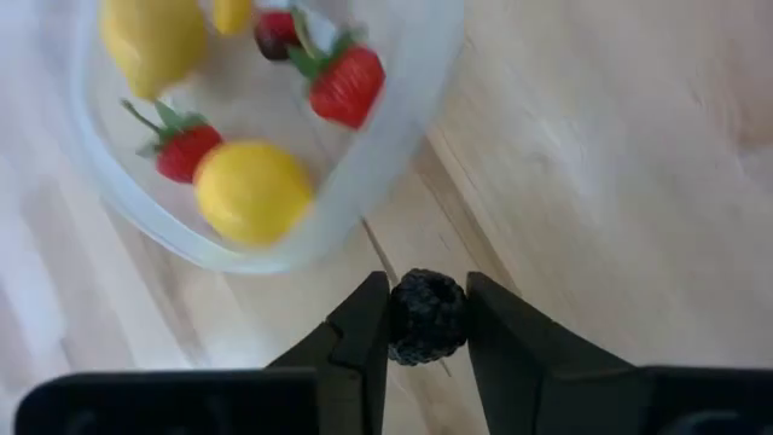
Hauling the green stem located at (127, 104) over to the yellow lemon located at (254, 181), which side of the green stem located at (127, 104) is the trailing side, left or right?
Left.
If the green stem located at (127, 104) drifted to the left in the image, would it gain clearance from the yellow lemon located at (254, 181)?
Yes.
Reading the picture downward from its upper edge, which comes last, the green stem located at (127, 104) or the yellow lemon located at (254, 181)?
The yellow lemon.
